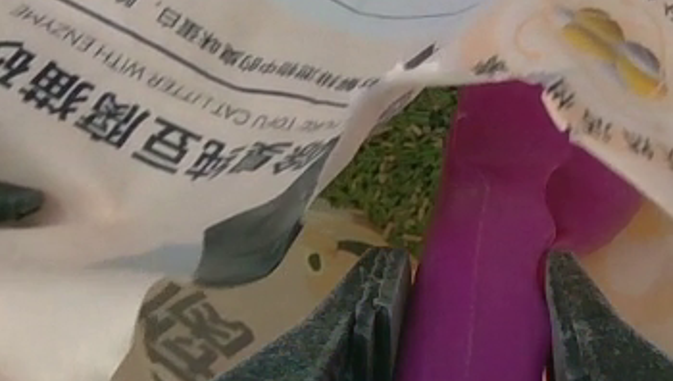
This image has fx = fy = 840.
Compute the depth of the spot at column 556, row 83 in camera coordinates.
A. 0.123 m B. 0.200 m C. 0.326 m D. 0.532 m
A

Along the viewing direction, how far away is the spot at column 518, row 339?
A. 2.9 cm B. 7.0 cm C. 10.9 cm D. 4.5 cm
C

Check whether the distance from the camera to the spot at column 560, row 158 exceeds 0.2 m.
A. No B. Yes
A

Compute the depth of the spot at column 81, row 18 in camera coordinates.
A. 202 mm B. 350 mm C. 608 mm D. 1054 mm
A

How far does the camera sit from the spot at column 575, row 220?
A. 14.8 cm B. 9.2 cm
A

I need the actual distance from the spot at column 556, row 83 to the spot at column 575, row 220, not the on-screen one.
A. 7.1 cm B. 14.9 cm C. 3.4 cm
C

